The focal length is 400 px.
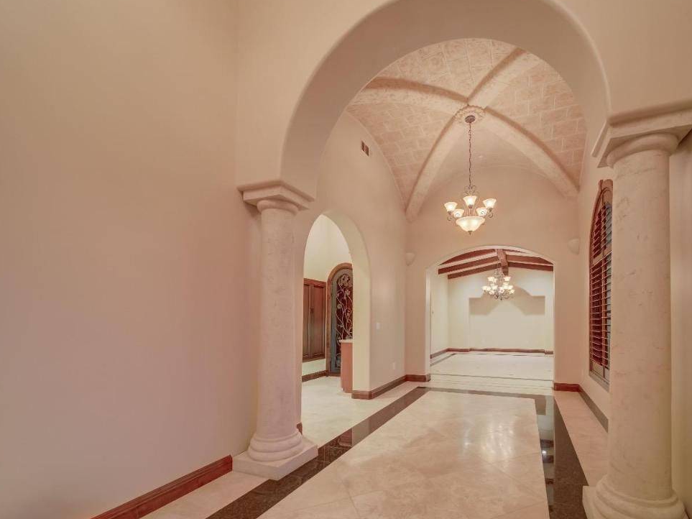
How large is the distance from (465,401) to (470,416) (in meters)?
0.99

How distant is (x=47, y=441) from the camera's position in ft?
7.47

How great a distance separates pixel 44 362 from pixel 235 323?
156 centimetres

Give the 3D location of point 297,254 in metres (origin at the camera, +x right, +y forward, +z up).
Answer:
(-0.56, 4.66, 0.06)

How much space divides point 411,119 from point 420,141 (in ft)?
2.08

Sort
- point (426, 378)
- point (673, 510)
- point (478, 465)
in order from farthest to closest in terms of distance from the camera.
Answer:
point (426, 378) → point (478, 465) → point (673, 510)

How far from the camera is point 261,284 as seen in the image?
148 inches

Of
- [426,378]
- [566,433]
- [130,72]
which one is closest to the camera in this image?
[130,72]

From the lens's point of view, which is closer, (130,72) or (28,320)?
(28,320)

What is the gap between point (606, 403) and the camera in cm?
492

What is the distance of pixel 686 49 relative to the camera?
7.43ft

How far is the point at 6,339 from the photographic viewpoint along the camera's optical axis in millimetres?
2128

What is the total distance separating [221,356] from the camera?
353cm

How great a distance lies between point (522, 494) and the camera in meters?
3.04

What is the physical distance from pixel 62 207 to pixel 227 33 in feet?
7.87

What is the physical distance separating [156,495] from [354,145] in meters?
5.06

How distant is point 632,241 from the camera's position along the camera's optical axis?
93.6 inches

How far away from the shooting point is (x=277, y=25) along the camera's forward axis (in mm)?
3743

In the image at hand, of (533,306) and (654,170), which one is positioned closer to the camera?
(654,170)

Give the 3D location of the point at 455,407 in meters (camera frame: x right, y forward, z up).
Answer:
(1.66, 5.93, -2.21)

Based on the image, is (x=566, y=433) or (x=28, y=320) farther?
(x=566, y=433)

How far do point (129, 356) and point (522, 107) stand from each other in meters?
5.87

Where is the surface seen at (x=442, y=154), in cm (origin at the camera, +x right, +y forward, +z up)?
(174, 704, 188)
